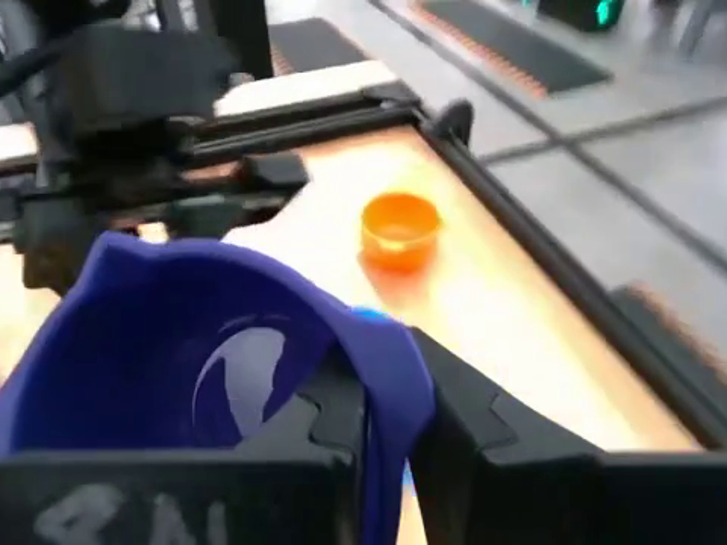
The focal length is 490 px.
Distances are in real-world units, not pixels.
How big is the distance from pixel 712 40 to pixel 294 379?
371.7 centimetres

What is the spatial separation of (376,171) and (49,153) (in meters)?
0.381

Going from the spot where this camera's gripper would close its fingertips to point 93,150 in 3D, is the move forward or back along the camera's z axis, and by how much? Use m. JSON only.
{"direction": "forward", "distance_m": 0.095}

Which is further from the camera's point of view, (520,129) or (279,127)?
(520,129)

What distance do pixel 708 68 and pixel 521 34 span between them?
1.014 m

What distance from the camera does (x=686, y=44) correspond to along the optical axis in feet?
9.370

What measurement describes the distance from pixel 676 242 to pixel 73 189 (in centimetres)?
193.3

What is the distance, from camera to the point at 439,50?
9.512 ft

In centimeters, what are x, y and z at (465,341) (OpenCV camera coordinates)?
(7.9, 5.4, 38.9)

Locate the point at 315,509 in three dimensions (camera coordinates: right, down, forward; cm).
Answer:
(-0.3, 1.7, 3.5)

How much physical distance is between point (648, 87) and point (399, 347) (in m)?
2.991

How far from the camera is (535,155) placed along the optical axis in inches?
83.55

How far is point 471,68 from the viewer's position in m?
2.716

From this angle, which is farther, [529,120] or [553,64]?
[553,64]

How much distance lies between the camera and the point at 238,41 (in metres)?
2.121

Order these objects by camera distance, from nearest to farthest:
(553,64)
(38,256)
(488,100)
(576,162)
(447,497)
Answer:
(447,497)
(38,256)
(576,162)
(488,100)
(553,64)

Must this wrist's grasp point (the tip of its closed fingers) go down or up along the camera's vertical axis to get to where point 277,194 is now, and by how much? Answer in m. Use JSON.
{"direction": "up", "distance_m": 0.060}

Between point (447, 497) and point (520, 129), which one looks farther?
point (520, 129)

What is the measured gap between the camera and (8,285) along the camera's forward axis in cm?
43.4

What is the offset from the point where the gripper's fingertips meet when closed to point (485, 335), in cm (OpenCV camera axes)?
(9.0, 3.1, 28.4)

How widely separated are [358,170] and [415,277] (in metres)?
0.175

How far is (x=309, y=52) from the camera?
9.187 feet

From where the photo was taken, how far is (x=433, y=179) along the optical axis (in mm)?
538

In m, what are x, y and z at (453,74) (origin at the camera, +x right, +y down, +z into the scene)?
(0.484, -1.070, 2.676)

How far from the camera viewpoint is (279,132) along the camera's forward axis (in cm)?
58.0

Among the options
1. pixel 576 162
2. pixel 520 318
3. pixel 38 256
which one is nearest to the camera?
pixel 38 256

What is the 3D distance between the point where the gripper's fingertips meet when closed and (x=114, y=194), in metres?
0.160
